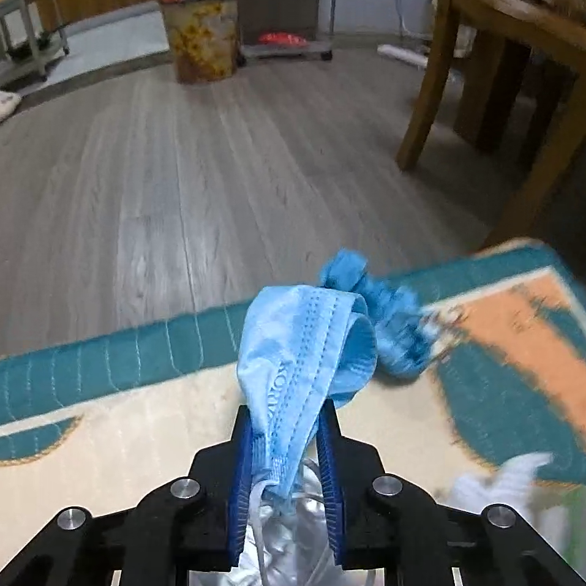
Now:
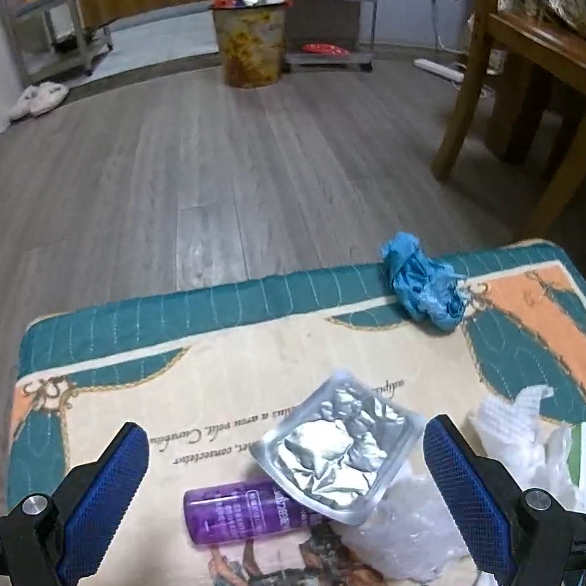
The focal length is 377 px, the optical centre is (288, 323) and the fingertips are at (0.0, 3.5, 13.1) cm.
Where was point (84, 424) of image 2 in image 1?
out of view
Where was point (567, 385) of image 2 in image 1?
[564, 433]
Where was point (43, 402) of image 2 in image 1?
out of view
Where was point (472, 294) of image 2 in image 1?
[441, 325]
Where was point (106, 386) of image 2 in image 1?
[3, 461]
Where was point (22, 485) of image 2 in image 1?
out of view
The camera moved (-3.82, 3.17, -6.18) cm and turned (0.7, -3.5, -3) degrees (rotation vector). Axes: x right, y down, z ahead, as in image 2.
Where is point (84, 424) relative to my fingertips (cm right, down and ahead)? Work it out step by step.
Same point in image 1: out of view, so can't triangulate
Estimated depth ≈ 22.0 cm
Right of the camera ≈ -13.7 cm
Down from the camera ≈ 6.8 cm
From the fingertips = (right, down, depth) − fingertips = (-13.7, 6.8, 22.0) − (0.0, 3.5, 13.1) = (-13.7, 3.3, 8.9) cm
If I closed now, would that point be between the fingertips? no
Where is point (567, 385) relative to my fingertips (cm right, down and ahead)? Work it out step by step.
Same point in image 1: (564, 433)
Lens distortion: too large to triangulate
Estimated depth ≈ 22.9 cm
Right of the camera ≈ 21.4 cm
Down from the camera ≈ 4.8 cm
From the fingertips = (right, down, depth) − fingertips = (21.4, 4.8, 22.9) − (0.0, 3.5, 13.1) = (21.4, 1.3, 9.8) cm
If I closed now, would that point be between the fingertips? no
